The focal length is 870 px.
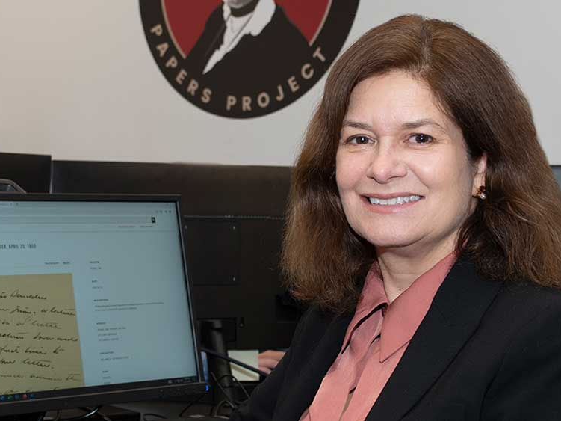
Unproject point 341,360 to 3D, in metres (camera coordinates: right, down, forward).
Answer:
(0.10, 0.25, 1.45)

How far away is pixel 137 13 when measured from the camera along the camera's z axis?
3385mm

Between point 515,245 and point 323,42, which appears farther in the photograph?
point 323,42

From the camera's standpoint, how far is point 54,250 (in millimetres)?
1458

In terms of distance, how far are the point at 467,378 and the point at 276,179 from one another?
95 centimetres

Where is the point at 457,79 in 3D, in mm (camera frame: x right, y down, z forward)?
(257, -190, 1260)

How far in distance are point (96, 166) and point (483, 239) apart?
914 mm

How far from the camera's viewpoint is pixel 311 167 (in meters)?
1.54

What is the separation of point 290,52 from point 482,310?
7.93ft

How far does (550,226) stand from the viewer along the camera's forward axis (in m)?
1.29

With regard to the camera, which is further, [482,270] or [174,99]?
[174,99]

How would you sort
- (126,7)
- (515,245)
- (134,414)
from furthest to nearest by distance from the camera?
(126,7) > (134,414) > (515,245)

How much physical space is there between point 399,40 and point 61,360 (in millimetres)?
745

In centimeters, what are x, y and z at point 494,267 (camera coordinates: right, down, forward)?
(31, 8, 128)

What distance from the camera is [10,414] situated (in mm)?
1353

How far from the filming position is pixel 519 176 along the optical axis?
129cm

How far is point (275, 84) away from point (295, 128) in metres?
0.20

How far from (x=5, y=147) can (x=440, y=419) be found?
2479 millimetres

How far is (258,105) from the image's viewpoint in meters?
3.48

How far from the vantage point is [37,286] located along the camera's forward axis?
142 centimetres

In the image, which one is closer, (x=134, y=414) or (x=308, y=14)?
(x=134, y=414)

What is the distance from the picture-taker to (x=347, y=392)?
1354 mm

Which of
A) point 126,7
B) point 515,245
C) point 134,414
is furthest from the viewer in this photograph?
point 126,7
